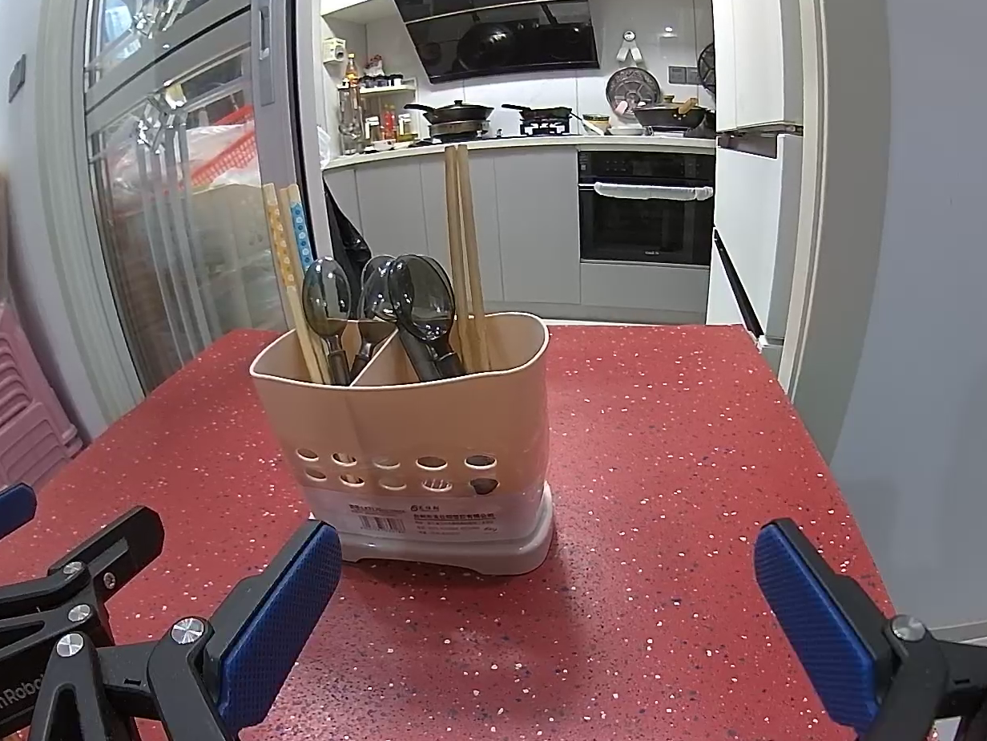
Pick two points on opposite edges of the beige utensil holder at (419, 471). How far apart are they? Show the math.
Actual size ≈ 12.9 cm
Edges: (399, 339), (404, 559)
Size in the image = sqrt((404 - 399)^2 + (559 - 339)^2) = 220 px
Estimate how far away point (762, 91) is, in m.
0.576
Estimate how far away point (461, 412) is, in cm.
22.2
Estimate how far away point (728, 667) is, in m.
0.209
